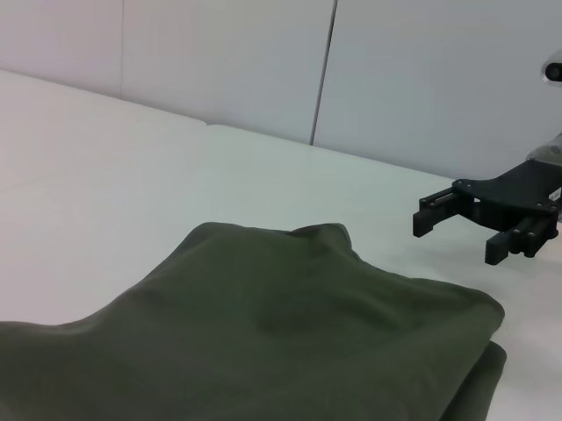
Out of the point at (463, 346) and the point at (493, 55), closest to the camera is the point at (463, 346).
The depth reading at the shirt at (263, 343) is 34.4 cm.
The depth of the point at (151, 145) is 74.9 cm.
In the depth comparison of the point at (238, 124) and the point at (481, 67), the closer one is the point at (481, 67).
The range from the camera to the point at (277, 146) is 83.9 cm.
